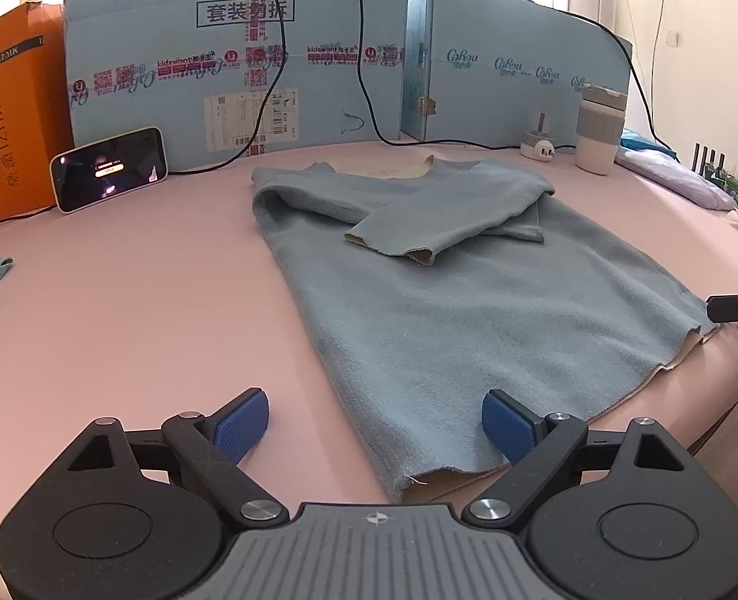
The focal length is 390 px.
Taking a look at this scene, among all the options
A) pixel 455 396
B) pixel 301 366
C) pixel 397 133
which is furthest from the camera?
pixel 397 133

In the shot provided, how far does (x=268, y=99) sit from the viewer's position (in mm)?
457

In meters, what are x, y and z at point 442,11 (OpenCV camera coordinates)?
(0.110, -0.439, 0.466)

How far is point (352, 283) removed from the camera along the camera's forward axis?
0.232 metres

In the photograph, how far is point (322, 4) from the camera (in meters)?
0.411

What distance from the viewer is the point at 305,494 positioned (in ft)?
0.416

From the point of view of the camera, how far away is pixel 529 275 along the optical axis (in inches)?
9.82

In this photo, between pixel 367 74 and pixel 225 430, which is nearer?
pixel 225 430

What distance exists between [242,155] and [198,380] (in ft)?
1.309

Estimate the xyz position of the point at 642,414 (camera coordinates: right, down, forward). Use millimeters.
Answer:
(132, 55, 149)

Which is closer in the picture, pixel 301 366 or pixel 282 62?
pixel 301 366

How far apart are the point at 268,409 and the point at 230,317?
7.9cm

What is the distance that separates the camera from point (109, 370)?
0.168m

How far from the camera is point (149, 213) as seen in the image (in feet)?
1.105

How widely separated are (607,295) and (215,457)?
252mm

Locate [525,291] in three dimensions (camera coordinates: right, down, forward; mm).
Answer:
(98, -5, 231)

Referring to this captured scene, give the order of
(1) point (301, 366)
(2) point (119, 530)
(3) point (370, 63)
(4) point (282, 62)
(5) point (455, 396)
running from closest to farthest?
(2) point (119, 530) < (5) point (455, 396) < (1) point (301, 366) < (4) point (282, 62) < (3) point (370, 63)

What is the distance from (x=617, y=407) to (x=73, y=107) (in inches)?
22.77

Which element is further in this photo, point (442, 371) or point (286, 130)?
point (286, 130)

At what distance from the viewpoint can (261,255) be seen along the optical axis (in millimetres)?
268

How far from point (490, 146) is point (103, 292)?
0.614 meters

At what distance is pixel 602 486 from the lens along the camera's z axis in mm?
59

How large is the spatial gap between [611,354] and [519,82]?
1.857 ft
